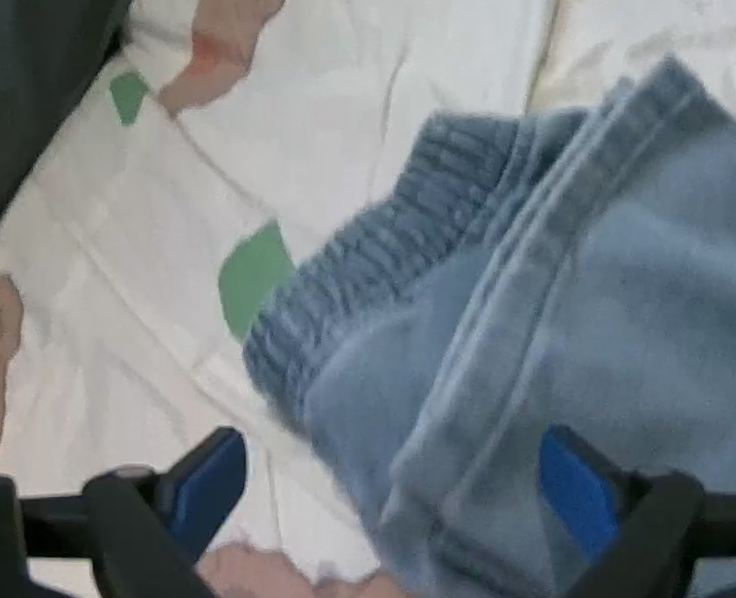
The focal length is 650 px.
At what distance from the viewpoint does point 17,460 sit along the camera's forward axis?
329mm

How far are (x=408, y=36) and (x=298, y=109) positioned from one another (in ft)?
0.257

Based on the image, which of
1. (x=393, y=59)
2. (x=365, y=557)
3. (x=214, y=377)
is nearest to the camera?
(x=365, y=557)

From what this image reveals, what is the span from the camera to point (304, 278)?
249 mm

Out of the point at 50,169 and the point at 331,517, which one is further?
the point at 50,169

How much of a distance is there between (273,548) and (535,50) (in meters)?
0.291

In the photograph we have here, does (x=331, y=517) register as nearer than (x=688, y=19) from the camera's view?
Yes

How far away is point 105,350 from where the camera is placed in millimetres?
337

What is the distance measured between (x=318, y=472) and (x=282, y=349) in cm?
6.7

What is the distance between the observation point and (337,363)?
0.218 metres

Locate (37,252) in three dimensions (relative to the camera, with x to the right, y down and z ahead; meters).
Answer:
(-0.222, -0.029, 0.393)

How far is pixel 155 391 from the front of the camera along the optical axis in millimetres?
314

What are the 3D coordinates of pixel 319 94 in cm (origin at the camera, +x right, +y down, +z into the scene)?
(-2.9, -12.0, 36.8)

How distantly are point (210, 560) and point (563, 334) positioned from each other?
187 millimetres

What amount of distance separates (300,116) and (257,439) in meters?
0.187

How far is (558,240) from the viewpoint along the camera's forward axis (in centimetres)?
22.7

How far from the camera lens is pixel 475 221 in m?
0.254

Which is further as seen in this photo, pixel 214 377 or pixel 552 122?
pixel 214 377

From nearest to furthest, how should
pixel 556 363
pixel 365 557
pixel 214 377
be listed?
1. pixel 556 363
2. pixel 365 557
3. pixel 214 377

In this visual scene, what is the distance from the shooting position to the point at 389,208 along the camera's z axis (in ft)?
0.862

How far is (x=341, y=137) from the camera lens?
349 millimetres

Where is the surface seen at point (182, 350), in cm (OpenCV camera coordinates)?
(-9.4, 2.7, 31.7)

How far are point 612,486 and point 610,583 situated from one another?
0.036m
